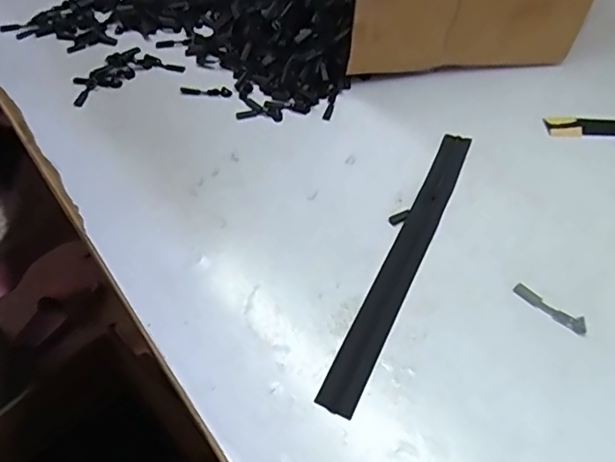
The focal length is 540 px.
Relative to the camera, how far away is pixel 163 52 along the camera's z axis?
0.70 m

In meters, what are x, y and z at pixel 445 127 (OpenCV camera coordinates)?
(0.157, -0.118, 0.616)

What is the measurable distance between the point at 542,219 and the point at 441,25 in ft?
0.83

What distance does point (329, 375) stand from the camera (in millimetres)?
422

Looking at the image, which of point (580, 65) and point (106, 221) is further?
point (580, 65)

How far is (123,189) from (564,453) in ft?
1.45

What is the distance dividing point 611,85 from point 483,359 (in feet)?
1.51

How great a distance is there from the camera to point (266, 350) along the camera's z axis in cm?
43.4

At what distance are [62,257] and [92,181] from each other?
2.558ft

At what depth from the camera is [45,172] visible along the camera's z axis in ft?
1.85

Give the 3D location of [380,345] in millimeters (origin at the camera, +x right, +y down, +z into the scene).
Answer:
(59, 93, 440)

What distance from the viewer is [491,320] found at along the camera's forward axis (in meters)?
0.46

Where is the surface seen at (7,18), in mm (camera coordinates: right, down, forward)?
(-425, -300, 767)

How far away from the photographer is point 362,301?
467 millimetres

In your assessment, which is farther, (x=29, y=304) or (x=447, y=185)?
(x=29, y=304)

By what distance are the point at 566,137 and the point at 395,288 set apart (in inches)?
11.80

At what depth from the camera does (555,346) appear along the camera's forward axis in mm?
443

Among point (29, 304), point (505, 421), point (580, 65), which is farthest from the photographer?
point (29, 304)

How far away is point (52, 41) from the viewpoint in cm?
70.2

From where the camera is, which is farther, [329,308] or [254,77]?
[254,77]

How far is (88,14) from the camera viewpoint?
744 mm

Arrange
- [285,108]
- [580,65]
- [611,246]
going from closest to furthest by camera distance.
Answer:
[611,246] < [285,108] < [580,65]

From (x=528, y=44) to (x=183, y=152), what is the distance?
0.44 meters
